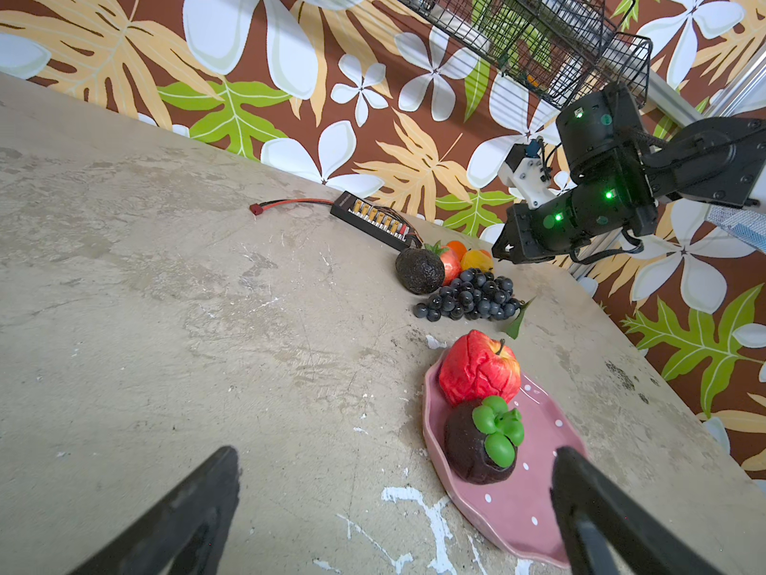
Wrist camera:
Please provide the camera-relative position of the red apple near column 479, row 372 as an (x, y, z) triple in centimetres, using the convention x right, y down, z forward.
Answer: (7.5, 7.4, 29.0)
